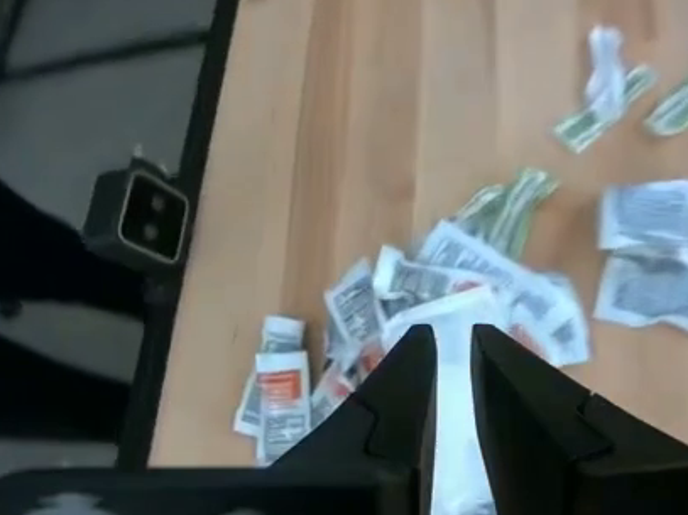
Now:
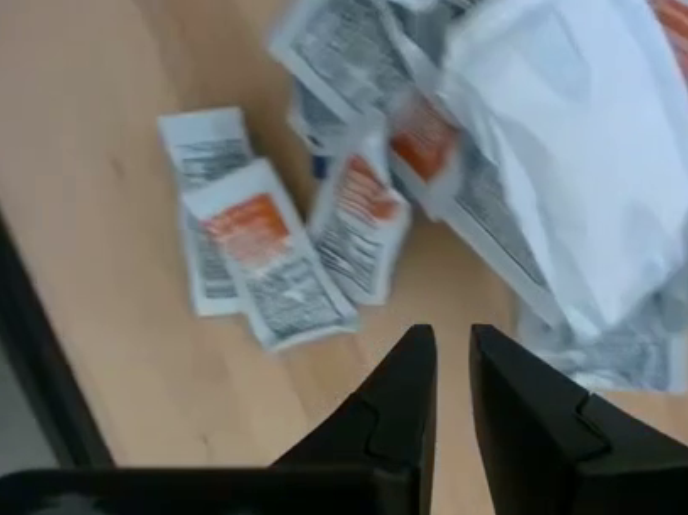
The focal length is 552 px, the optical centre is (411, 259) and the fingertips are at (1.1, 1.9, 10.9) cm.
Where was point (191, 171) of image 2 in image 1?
[269, 347]
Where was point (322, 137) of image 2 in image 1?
[333, 348]
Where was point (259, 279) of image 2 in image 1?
[273, 417]
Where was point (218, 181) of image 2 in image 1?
[278, 355]
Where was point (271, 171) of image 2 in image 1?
[305, 359]
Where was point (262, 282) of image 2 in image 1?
[274, 420]
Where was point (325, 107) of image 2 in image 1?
[339, 333]
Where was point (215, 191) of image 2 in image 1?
[273, 359]
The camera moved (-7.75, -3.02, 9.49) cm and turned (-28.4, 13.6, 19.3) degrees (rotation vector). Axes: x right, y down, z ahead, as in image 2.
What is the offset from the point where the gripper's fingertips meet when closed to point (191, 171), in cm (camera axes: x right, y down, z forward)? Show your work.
In image 1: (269, 347)
Lens distortion: small
Corrected for the turn = (269, 347) rotated by (28.4, -13.6, -19.3) degrees = (105, 138)
Parallax in x = 105 - 191 = -86 px
Pixels from centre = 105 - 411 = -306 px
Depth = (focal length * move right - pixels from centre * move ahead) / parallax = (552 * (-7.75) - (-306) * 9.49) / (-86) = (-4278 - (-2903.94)) / (-86) = -1374.06 / (-86) = 16.0 cm
Right of the camera = (x - centre x) * depth / focal length = (191 - 411) * 16.0 / 552 = -6.4 cm
Down from the camera = (y - centre y) * depth / focal length = (171 - 259) * 16.0 / 552 = -2.6 cm
From the fingertips = (right, down, depth) - fingertips = (-6.4, -2.6, 16.0) - (1.1, 1.9, 10.9) = (-7.5, -4.5, 5.1) cm
Between the fingers? no
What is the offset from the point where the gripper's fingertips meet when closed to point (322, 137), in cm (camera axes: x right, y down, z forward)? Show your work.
In image 1: (333, 348)
Lens distortion: small
Corrected for the turn = (333, 348) rotated by (28.4, -13.6, -19.3) degrees = (176, 116)
Parallax in x = 176 - 322 = -146 px
Pixels from centre = 176 - 411 = -235 px
Depth = (focal length * move right - pixels from centre * move ahead) / parallax = (552 * (-7.75) - (-235) * 9.49) / (-146) = (-4278 - (-2230.15)) / (-146) = -2047.85 / (-146) = 14.0 cm
Right of the camera = (x - centre x) * depth / focal length = (322 - 411) * 14.0 / 552 = -2.3 cm
Down from the camera = (y - centre y) * depth / focal length = (137 - 259) * 14.0 / 552 = -3.1 cm
From the fingertips = (right, down, depth) - fingertips = (-2.3, -3.1, 14.0) - (1.1, 1.9, 10.9) = (-3.4, -5.0, 3.1) cm
Between the fingers? no
